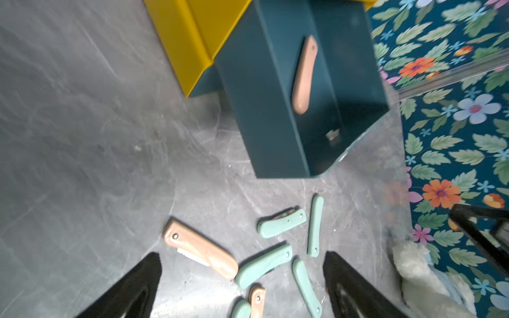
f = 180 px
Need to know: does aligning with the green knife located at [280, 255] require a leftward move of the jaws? no
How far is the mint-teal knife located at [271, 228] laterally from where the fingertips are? Probably 3.6 centimeters right.
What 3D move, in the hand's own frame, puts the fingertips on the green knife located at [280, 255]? Shift 4.8 centimeters right, 14.1 centimeters down and 10.7 centimeters forward.
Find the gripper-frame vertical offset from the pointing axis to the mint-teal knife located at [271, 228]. It's 10.7 centimeters down.
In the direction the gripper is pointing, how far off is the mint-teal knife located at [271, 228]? 12.2 centimeters ahead.
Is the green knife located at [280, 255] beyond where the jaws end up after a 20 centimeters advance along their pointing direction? no
